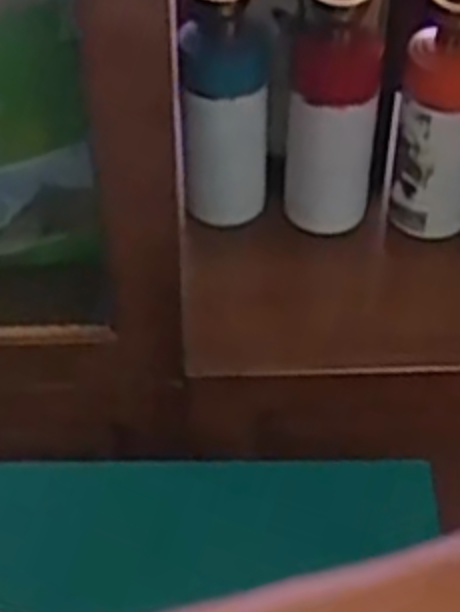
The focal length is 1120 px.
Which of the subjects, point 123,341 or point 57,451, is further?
point 57,451

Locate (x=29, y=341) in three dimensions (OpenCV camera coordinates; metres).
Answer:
(-0.160, 0.028, 0.898)

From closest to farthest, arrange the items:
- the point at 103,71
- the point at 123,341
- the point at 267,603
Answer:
the point at 267,603 → the point at 103,71 → the point at 123,341

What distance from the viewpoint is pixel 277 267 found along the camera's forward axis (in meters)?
1.034

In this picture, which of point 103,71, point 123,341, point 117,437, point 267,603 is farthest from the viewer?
point 117,437

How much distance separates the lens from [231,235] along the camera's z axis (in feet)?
3.480

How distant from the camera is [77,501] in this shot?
0.898m

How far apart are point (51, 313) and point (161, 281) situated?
0.189 m

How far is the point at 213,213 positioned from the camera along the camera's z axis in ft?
3.541

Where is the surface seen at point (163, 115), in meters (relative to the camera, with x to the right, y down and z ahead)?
(-0.043, -0.122, 0.744)

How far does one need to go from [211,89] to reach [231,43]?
0.135 feet

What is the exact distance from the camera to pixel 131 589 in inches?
35.44

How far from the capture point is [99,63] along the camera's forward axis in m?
0.715

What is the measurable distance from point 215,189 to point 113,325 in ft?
0.747

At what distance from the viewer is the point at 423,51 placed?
0.951m

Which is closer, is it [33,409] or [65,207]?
[33,409]

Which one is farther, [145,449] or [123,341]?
[145,449]

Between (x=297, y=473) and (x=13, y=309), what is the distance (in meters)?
0.294

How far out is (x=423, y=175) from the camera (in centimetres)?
101.1

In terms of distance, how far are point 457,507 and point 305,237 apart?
292mm

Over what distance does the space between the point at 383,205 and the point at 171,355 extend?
0.867ft

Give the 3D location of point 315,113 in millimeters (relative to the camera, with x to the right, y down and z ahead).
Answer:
(72, -162, 971)

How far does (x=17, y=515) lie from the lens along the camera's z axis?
0.907 m
